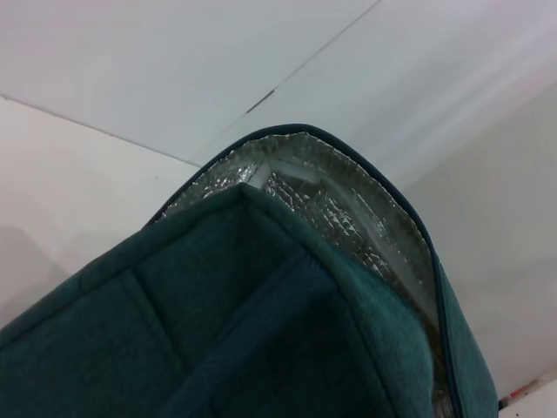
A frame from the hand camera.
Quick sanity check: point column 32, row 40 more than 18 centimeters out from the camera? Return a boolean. True
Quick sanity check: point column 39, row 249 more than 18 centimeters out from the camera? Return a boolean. True
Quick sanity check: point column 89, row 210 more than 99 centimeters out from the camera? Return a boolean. False
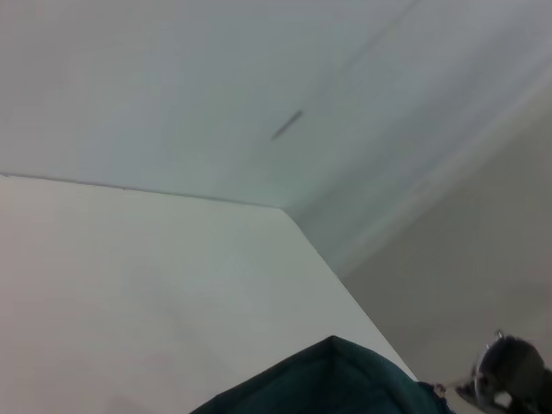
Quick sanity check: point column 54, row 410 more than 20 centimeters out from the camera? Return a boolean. True
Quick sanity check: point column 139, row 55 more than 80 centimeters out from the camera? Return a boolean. False
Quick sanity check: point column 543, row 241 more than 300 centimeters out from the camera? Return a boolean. False
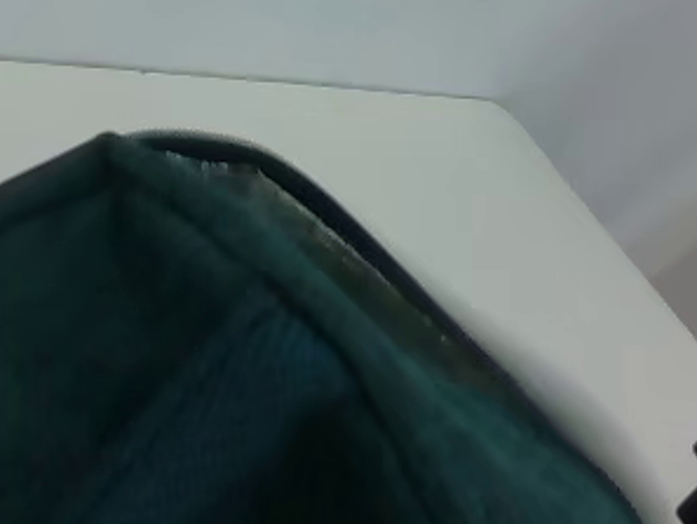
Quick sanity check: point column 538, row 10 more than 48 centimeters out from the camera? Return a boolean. True
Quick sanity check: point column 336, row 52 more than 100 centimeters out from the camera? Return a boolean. False
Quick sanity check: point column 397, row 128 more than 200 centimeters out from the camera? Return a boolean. False
